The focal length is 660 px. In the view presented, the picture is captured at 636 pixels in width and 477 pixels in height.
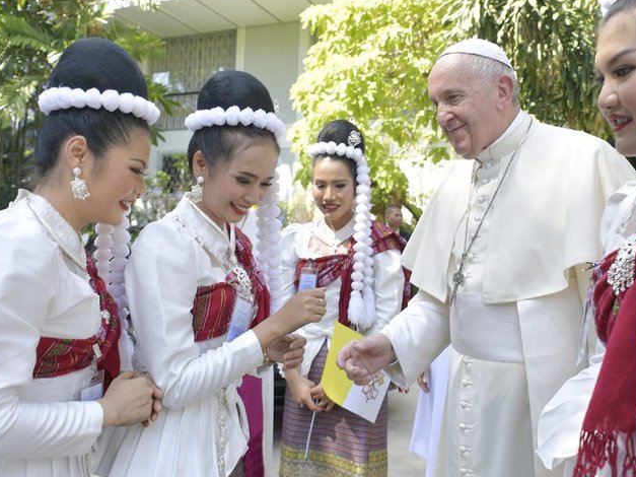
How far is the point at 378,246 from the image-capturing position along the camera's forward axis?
3580 mm

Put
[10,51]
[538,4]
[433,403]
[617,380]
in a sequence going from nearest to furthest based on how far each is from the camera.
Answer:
[617,380]
[433,403]
[538,4]
[10,51]

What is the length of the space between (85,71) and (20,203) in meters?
0.38

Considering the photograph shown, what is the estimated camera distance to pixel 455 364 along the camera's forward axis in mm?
2327

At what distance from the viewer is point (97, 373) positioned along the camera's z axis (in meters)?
1.84

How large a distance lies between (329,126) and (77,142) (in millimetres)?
2085

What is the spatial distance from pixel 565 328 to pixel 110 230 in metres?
1.48

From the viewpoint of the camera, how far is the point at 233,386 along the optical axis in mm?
2186

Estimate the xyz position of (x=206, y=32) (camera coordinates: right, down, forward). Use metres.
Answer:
(-2.72, -5.04, 16.33)

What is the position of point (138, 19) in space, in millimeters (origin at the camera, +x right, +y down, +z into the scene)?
(-4219, -5175, 15883)

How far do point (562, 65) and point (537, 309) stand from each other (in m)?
6.14

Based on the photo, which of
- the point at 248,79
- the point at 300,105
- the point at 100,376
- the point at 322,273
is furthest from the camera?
the point at 300,105

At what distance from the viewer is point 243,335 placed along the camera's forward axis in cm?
197

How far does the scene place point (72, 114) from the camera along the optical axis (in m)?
1.74

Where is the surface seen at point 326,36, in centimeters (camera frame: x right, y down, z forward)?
(12, -284, 920)

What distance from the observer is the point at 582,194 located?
2121 millimetres

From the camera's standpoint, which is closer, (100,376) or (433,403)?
(100,376)

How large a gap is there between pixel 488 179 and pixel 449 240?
10.9 inches

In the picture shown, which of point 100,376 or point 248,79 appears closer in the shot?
point 100,376

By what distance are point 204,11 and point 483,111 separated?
14005mm

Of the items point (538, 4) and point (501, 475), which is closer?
point (501, 475)

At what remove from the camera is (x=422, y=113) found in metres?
8.63

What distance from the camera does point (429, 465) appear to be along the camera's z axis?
4.07m
